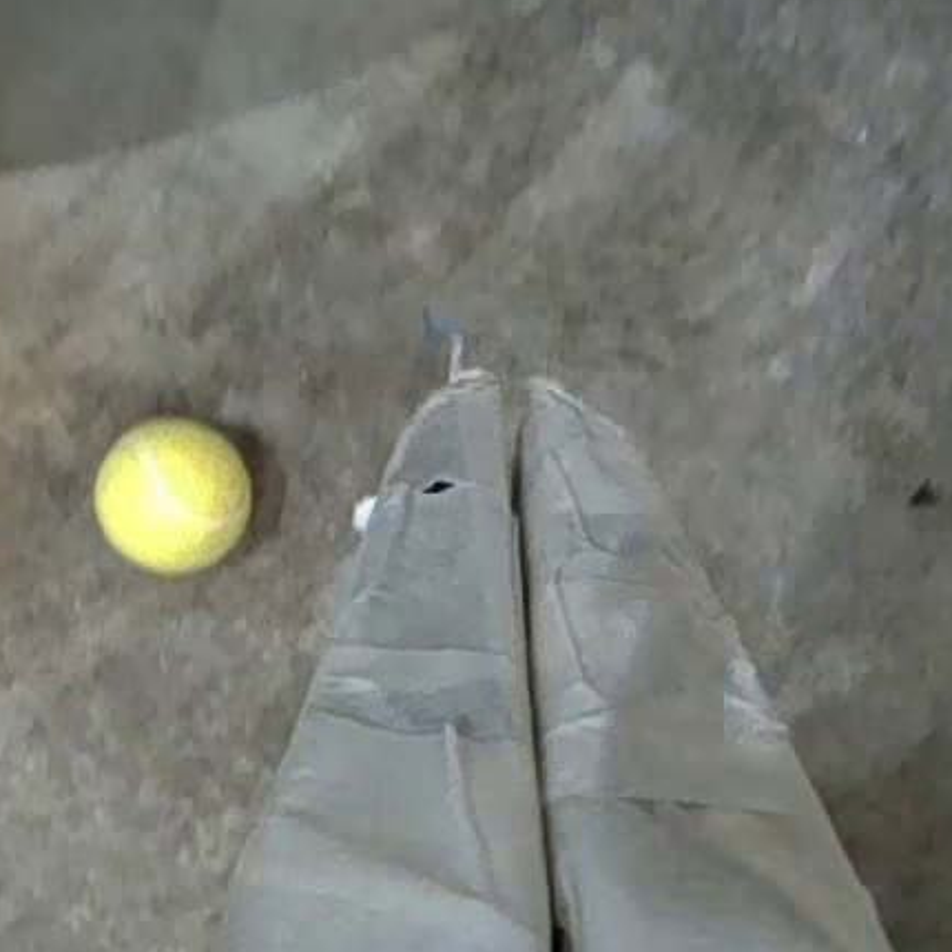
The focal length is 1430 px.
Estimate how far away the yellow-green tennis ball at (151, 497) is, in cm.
60.1
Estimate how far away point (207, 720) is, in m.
0.636
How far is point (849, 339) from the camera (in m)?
0.686
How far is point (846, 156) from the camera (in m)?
0.703
